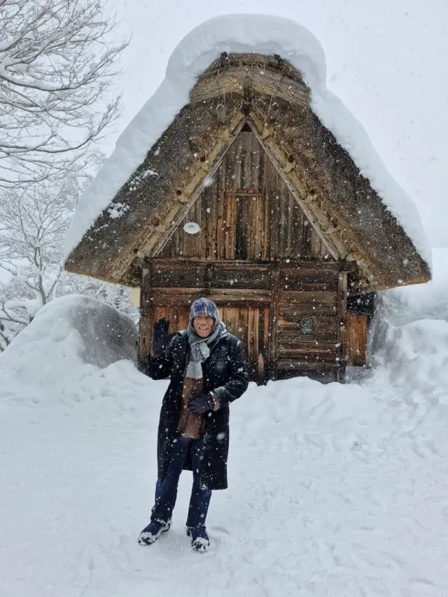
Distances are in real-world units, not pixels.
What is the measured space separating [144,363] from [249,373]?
1663 millimetres

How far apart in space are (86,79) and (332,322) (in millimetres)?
4891

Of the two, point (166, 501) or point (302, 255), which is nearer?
point (166, 501)

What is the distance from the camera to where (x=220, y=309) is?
732 cm

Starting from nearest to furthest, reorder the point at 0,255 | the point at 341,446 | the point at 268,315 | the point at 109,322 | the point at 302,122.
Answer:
1. the point at 341,446
2. the point at 302,122
3. the point at 268,315
4. the point at 109,322
5. the point at 0,255

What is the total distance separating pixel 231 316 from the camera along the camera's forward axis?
23.9ft

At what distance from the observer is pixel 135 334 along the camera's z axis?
33.0 feet

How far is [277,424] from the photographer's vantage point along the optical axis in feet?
18.5

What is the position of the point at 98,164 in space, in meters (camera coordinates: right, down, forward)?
(-4.33, -4.61, 15.91)

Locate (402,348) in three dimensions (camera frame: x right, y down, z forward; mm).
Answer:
(2822, 795, 7301)

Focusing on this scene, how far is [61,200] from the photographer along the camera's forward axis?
1409cm

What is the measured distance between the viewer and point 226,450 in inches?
114

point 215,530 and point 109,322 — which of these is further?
point 109,322

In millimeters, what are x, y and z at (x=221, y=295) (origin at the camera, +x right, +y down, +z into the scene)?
(-41, -53, 7273)

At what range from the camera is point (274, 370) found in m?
7.23

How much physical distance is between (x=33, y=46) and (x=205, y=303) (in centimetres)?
453

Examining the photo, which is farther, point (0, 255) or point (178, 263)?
point (0, 255)

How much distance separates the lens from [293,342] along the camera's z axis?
7.25 metres

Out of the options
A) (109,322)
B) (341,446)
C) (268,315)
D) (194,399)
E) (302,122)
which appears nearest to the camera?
(194,399)

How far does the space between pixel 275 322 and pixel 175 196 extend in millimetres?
2457

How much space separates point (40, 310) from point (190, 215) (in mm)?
3512

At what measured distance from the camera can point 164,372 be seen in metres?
2.97

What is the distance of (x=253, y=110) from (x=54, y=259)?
949cm
